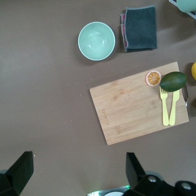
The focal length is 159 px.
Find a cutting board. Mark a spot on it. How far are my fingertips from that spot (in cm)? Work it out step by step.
Where the fingertips would meet: pixel (81, 156), depth ≈ 16.4 cm
Cutting board: pixel (139, 104), depth ≈ 59.2 cm
Ahead = object depth − fingertip depth = 59.2 − 16.4 = 42.8 cm
Right of the fingertips ≈ 19.0 cm
Down from the fingertips ≈ -3.9 cm
Total distance = √(ahead² + right² + down²) = √(42.8² + 19.0² + (-3.9)²) = 47.0 cm
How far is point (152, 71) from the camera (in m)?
0.563
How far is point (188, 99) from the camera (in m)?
0.600
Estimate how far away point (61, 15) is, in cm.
54.5
